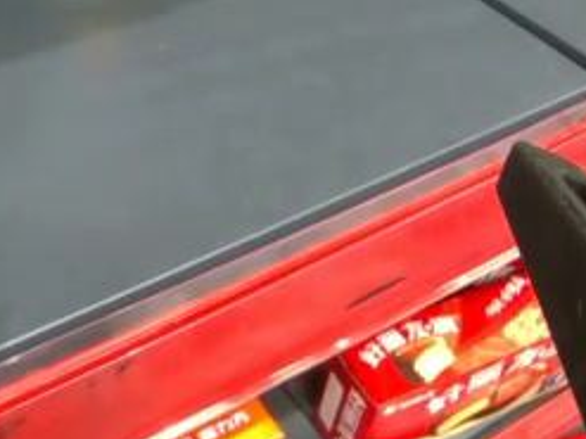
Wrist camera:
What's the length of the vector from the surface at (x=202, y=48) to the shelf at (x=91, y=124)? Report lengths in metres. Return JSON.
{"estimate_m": 0.064}
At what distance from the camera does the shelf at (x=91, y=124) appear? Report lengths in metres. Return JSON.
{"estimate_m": 0.272}
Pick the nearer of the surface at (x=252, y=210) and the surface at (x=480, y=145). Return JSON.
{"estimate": "surface at (x=252, y=210)"}
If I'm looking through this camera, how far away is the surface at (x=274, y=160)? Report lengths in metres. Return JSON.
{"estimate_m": 0.273}
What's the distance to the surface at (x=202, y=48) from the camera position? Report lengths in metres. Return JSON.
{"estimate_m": 0.311}
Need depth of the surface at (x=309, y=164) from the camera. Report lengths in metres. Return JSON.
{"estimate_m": 0.274}
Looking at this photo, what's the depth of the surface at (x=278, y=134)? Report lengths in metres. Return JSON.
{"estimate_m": 0.282}
